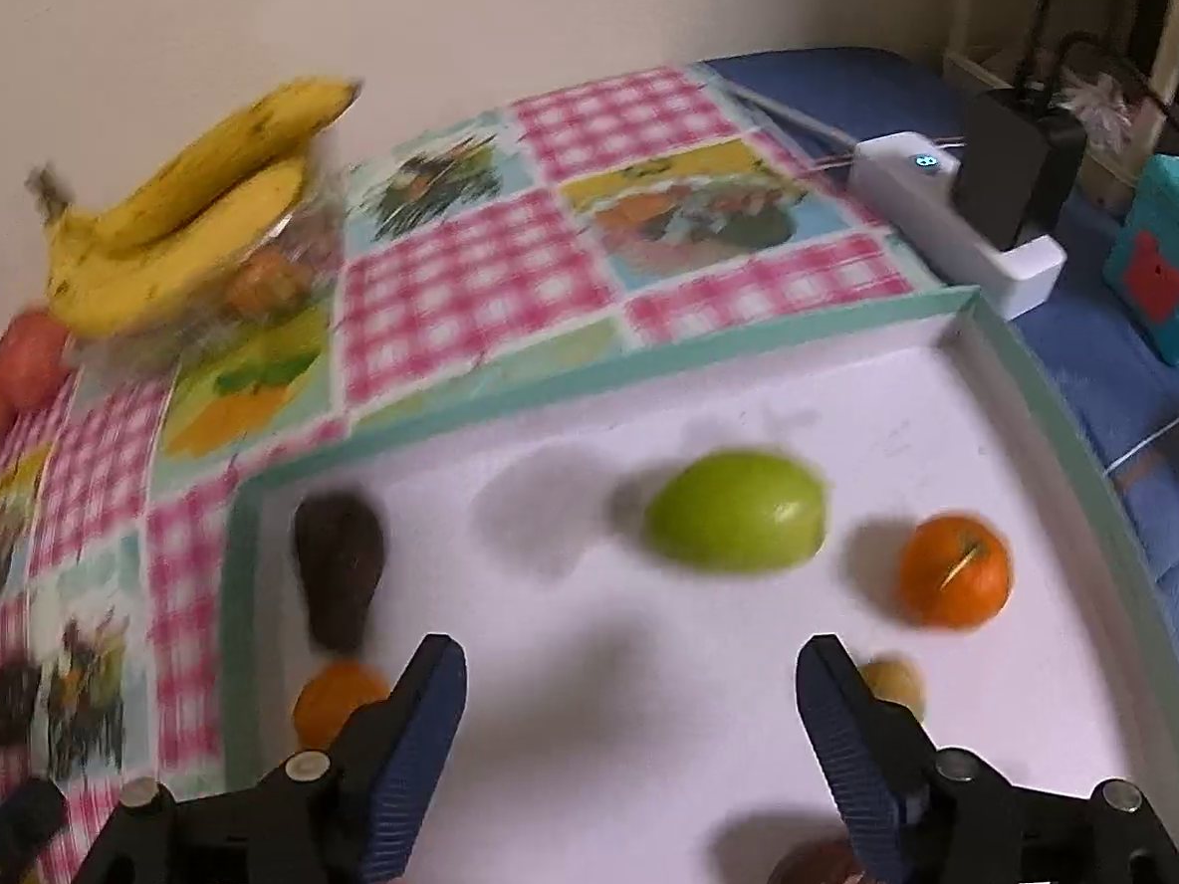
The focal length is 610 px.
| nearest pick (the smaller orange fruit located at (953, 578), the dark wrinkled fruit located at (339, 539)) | The smaller orange fruit. |
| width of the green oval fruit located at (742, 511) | 34 millimetres. |
